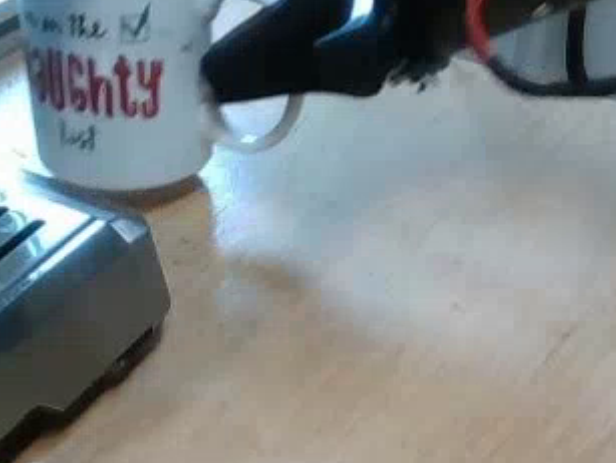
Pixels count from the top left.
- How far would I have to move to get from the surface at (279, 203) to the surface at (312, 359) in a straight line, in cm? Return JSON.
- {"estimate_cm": 11}
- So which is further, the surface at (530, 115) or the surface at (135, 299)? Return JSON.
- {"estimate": "surface at (530, 115)"}
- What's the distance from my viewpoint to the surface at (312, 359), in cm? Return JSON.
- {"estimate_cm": 45}
